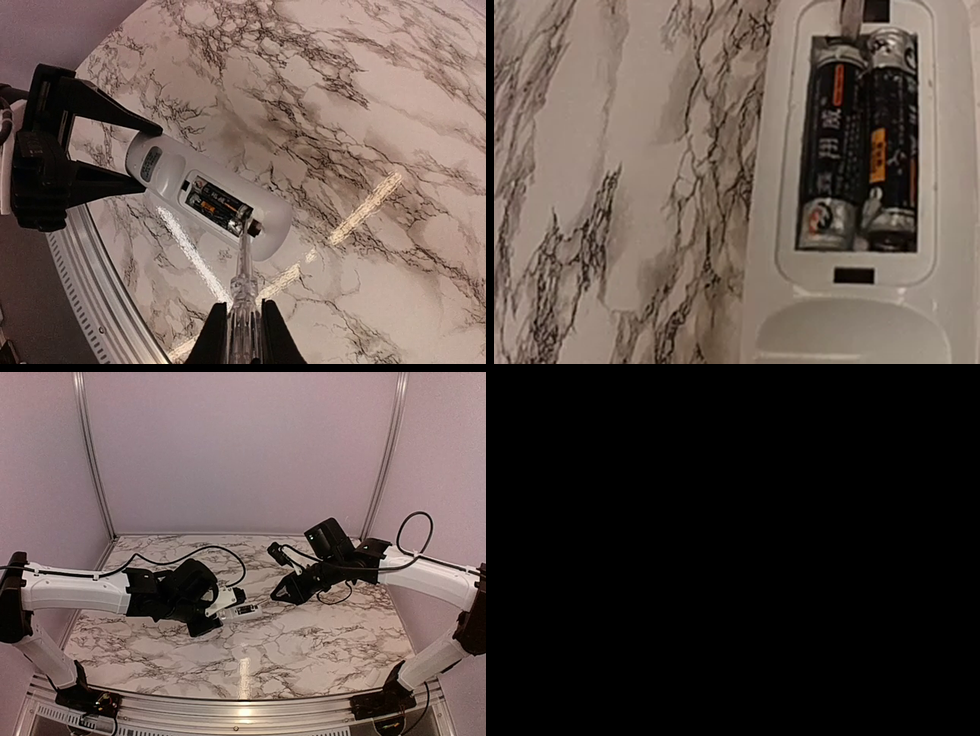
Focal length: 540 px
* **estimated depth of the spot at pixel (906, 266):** 8 cm
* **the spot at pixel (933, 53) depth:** 10 cm
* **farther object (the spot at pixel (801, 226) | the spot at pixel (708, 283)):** The spot at pixel (708, 283)
